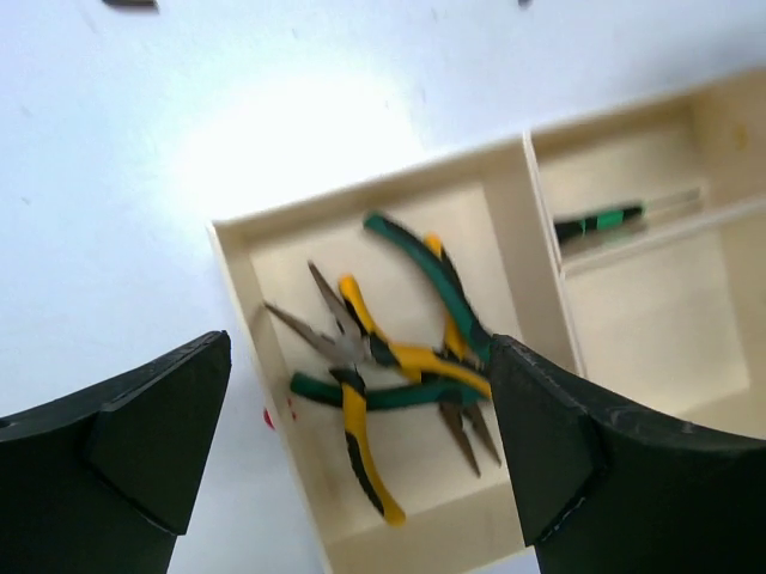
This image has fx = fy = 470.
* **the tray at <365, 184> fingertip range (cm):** 11.8
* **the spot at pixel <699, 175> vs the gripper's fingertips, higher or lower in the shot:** higher
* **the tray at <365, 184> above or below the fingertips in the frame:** above
